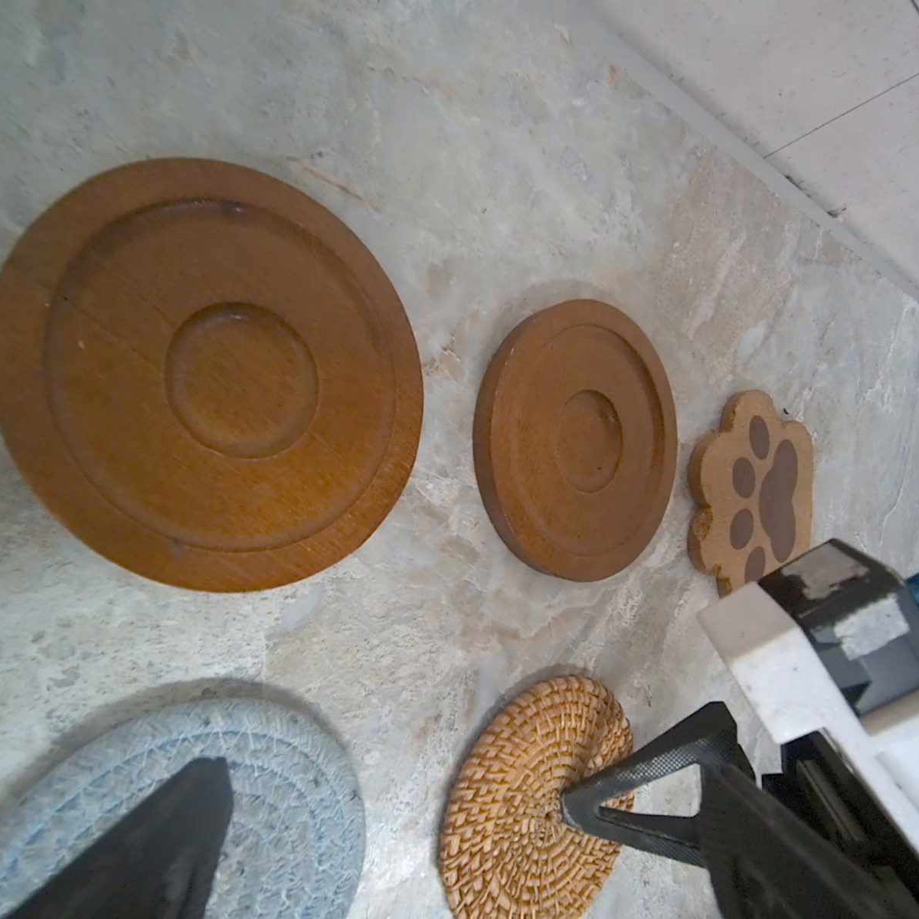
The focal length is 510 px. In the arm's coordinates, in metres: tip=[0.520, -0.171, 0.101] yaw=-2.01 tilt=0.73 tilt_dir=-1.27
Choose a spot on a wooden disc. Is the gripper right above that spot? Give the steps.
Wooden disc: pixel (204, 365)
Going straight down, the gripper lands at: (311, 655)
Error right in the picture ~ -0.032 m
Error up in the picture ~ 0.082 m
Picture right, in the arm's axes = (cos(yaw), sin(yaw)) = (cos(-2.01), sin(-2.01)) = (-0.425, -0.905)
Picture up, in the arm's axes = (-sin(yaw), cos(yaw)) = (0.905, -0.425)
Move = error right * picture right + error up * picture up = -0.032 * (-0.425, -0.905) + 0.082 * (0.905, -0.425) = (0.088, -0.006) m
New position = tip + move = (0.520, -0.171) + (0.088, -0.006) = (0.608, -0.177) m
Length of the move = sqrt(0.088**2 + (-0.006)**2) = 0.088 m
Lined up (within 0.02 m)? 0.088 >= 0.02, so no
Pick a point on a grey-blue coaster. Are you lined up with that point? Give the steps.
Grey-blue coaster: pixel (295, 834)
Going straight down, the gripper lands at: (311, 655)
Error right in the picture ~ -0.006 m
Error up in the picture ~ -0.050 m
Picture right, in the arm's axes = (cos(yaw), sin(yaw)) = (cos(-2.01), sin(-2.01)) = (-0.425, -0.905)
Picture up, in the arm's axes = (-sin(yaw), cos(yaw)) = (0.905, -0.425)
Move = error right * picture right + error up * picture up = -0.006 * (-0.425, -0.905) + (-0.050) * (0.905, -0.425) = (-0.043, 0.027) m
New position = tip + move = (0.520, -0.171) + (-0.043, 0.027) = (0.477, -0.144) m
Length of the move = sqrt((-0.043)**2 + 0.027**2) = 0.051 m
Lined up (within 0.02 m)? 0.051 >= 0.02, so no
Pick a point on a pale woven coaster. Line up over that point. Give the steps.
Pale woven coaster: pixel (520, 866)
Going straight down, the gripper lands at: (311, 655)
Error right in the picture ~ 0.086 m
Error up in the picture ~ -0.096 m
Picture right, in the arm's axes = (cos(yaw), sin(yaw)) = (cos(-2.01), sin(-2.01)) = (-0.425, -0.905)
Picture up, in the arm's axes = (-sin(yaw), cos(yaw)) = (0.905, -0.425)
Move = error right * picture right + error up * picture up = 0.086 * (-0.425, -0.905) + (-0.096) * (0.905, -0.425) = (-0.123, -0.037) m
New position = tip + move = (0.520, -0.171) + (-0.123, -0.037) = (0.397, -0.208) m
Length of the move = sqrt((-0.123)**2 + (-0.037)**2) = 0.128 m
Lined up to begin with (within 0.02 m)? 0.128 >= 0.02, so no
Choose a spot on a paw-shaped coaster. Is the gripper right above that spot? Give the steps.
Paw-shaped coaster: pixel (750, 470)
Going straight down, the gripper lands at: (311, 655)
Error right in the picture ~ 0.244 m
Error up in the picture ~ 0.058 m
Picture right, in the arm's axes = (cos(yaw), sin(yaw)) = (cos(-2.01), sin(-2.01)) = (-0.425, -0.905)
Picture up, in the arm's axes = (-sin(yaw), cos(yaw)) = (0.905, -0.425)
Move = error right * picture right + error up * picture up = 0.244 * (-0.425, -0.905) + 0.058 * (0.905, -0.425) = (-0.051, -0.245) m
New position = tip + move = (0.520, -0.171) + (-0.051, -0.245) = (0.469, -0.416) m
Length of the move = sqrt((-0.051)**2 + (-0.245)**2) = 0.250 m
Lined up (within 0.02 m)? 0.250 >= 0.02, so no
